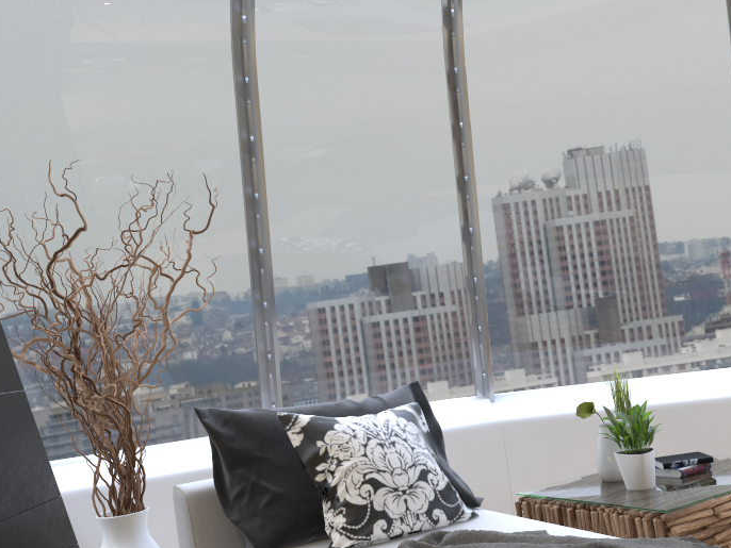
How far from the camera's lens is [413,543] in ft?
9.38

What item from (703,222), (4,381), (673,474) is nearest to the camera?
(4,381)

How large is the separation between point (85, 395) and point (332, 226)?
1846 millimetres

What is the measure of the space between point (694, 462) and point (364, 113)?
2.54 metres

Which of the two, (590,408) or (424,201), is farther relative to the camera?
(424,201)

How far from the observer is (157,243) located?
16.6 feet

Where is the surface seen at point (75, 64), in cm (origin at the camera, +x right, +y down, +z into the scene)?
(-143, -103, 479)

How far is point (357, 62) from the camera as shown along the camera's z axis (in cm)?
515

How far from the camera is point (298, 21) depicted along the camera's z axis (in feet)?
16.4

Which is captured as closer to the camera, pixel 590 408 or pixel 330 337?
pixel 590 408

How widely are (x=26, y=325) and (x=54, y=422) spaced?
1.82 ft

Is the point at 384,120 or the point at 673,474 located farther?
the point at 384,120

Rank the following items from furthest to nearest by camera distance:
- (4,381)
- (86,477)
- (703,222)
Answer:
(703,222), (86,477), (4,381)

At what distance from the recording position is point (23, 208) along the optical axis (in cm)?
486

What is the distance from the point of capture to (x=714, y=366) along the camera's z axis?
5.33 m

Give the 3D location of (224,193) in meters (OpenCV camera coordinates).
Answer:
(-0.75, -0.43, 5.10)

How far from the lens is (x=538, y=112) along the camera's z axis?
5235mm

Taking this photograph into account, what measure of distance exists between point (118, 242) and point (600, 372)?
282cm

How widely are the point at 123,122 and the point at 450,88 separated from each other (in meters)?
1.76

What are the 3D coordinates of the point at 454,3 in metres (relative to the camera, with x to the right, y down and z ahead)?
(0.47, -1.42, 4.97)

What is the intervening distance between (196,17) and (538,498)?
9.46 feet

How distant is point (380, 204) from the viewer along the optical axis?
17.5ft

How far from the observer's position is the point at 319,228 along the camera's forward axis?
528 centimetres
